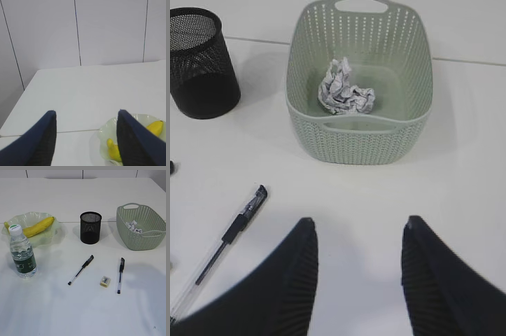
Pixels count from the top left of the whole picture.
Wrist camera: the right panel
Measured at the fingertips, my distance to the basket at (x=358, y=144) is 23.2 centimeters.
